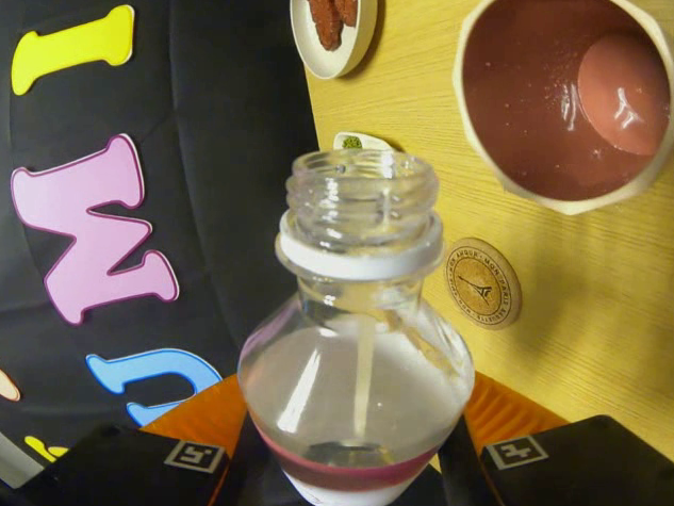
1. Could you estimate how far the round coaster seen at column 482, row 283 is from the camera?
The depth is 11.6 inches.
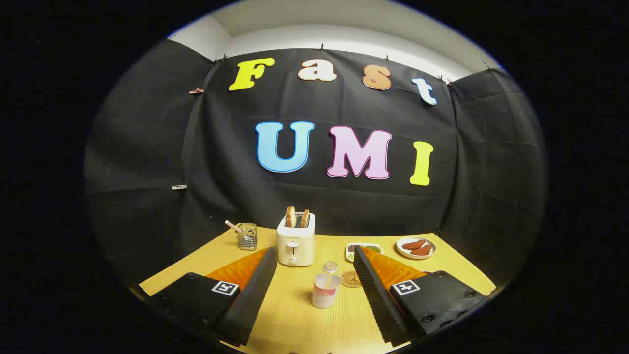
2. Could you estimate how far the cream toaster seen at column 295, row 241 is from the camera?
The depth is 18.0 inches.
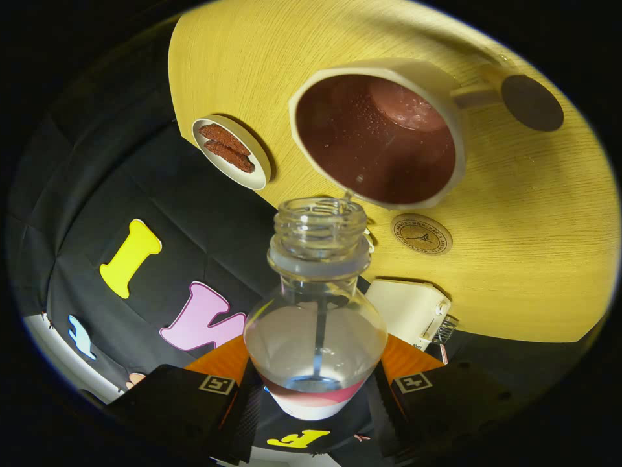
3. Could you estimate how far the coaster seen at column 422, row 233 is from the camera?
The depth is 11.0 inches.
